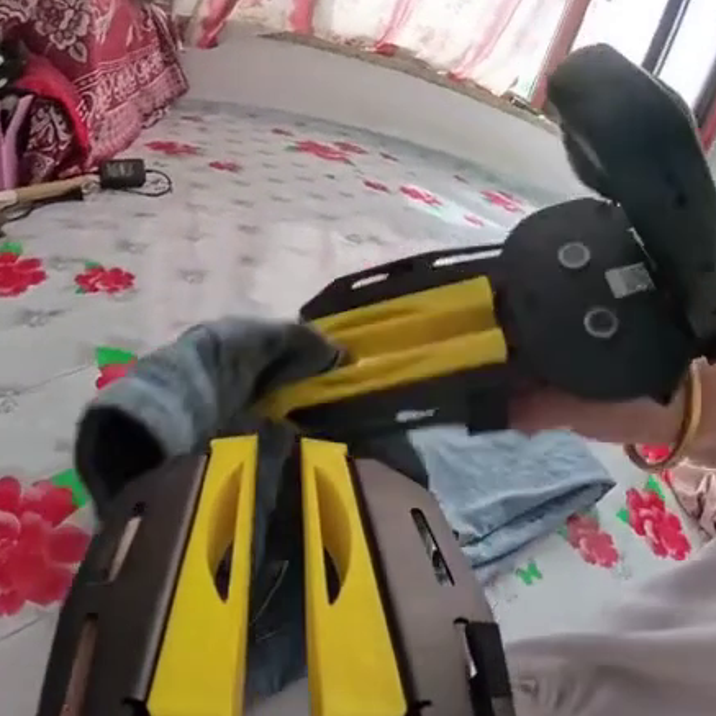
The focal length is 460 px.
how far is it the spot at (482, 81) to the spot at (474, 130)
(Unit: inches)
12.5

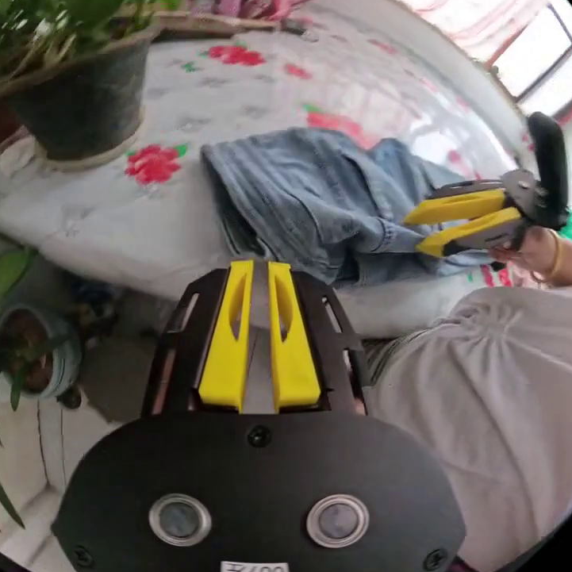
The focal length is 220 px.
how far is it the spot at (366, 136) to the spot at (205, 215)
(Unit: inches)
19.7

